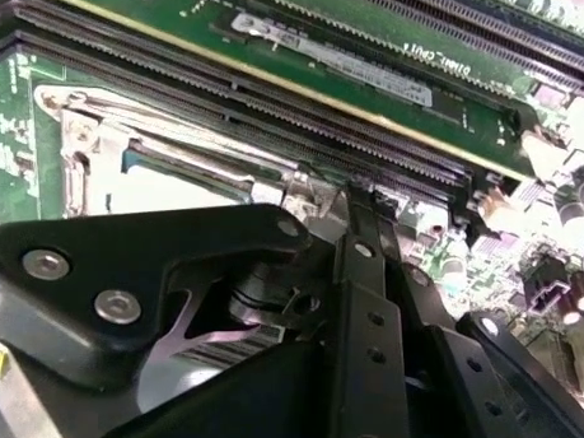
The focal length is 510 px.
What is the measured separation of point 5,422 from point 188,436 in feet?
0.113

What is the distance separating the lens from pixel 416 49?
0.126m

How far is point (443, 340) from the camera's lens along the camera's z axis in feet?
0.305

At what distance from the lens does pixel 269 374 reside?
77 mm

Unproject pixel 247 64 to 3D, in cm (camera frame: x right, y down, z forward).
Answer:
(-0.9, -3.1, 10.4)

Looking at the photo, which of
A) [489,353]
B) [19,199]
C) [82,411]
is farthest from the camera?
[19,199]

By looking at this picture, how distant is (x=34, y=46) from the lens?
144 mm

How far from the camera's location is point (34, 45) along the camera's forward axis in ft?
0.472

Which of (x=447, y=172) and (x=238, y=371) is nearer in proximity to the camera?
(x=238, y=371)

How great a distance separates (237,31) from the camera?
0.362ft

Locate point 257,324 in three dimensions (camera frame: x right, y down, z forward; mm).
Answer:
(-7, 23, 108)

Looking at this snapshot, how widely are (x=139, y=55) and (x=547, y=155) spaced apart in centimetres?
10.7

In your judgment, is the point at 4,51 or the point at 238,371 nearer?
the point at 238,371

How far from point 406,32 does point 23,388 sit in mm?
110

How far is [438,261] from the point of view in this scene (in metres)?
0.170

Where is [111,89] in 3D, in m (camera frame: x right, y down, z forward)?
(-0.052, -0.037, 0.150)

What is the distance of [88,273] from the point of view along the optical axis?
0.076m

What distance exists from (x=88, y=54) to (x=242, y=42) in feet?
0.187

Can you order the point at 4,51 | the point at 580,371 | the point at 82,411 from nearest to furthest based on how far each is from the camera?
the point at 82,411
the point at 4,51
the point at 580,371

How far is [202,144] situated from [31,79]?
5.4 centimetres

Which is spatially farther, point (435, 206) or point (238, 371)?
point (435, 206)

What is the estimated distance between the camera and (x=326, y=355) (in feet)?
0.264
